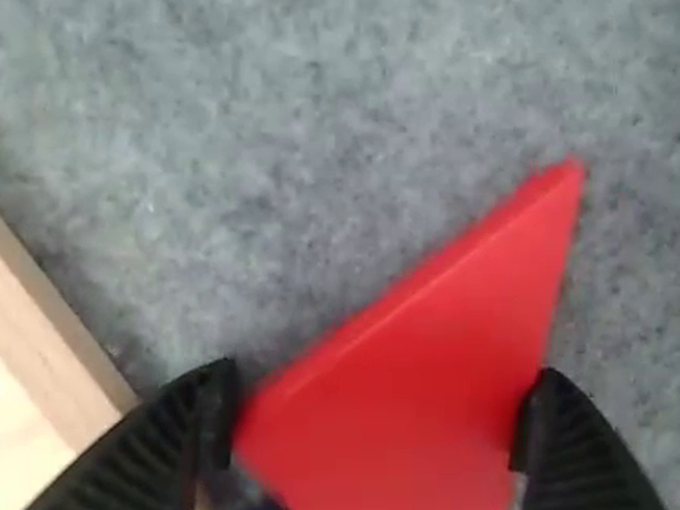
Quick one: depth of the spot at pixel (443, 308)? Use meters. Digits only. 0.11
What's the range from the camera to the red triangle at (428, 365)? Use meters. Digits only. 0.11
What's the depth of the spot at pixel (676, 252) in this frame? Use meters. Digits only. 0.13
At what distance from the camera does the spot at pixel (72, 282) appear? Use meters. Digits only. 0.12
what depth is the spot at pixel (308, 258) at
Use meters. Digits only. 0.12
